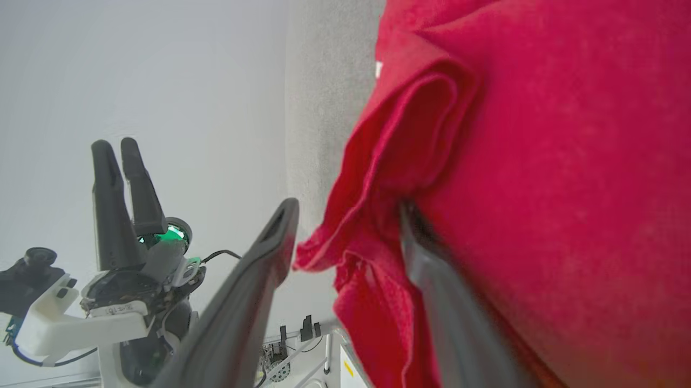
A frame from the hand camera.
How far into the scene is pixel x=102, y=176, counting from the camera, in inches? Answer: 7.1 in
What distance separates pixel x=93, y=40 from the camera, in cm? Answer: 46.9 cm
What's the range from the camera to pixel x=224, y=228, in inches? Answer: 25.3 in
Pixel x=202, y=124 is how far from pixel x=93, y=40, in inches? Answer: 9.4 in
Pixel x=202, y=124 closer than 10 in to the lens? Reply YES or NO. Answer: NO
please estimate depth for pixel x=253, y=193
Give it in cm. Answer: 63.2 cm
